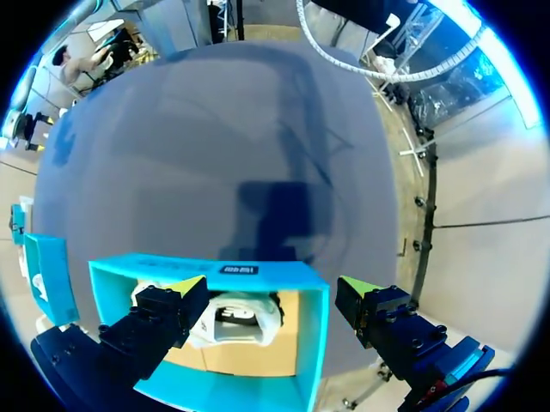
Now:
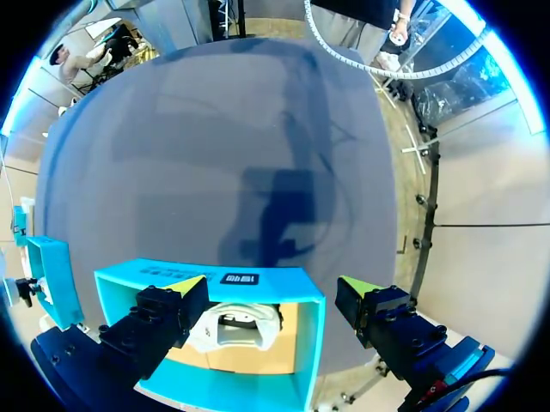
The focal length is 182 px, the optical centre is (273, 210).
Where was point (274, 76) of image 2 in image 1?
[272, 79]
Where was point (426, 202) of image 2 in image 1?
[425, 204]
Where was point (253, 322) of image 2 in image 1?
[253, 317]
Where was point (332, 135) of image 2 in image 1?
[328, 133]
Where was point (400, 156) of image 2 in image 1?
[398, 159]
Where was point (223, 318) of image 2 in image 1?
[221, 313]
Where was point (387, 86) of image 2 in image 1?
[383, 90]
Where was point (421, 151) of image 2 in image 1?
[419, 153]
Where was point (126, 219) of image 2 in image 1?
[126, 216]
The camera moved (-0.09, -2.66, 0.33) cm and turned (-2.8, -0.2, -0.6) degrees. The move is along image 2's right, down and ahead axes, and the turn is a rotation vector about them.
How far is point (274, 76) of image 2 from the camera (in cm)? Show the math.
In image 1: (272, 79)
Lens distortion: too large to triangulate
Depth ≈ 36.0 cm
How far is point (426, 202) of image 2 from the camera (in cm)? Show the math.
In image 1: (425, 204)
Lens distortion: too large to triangulate
Depth ≈ 115.8 cm
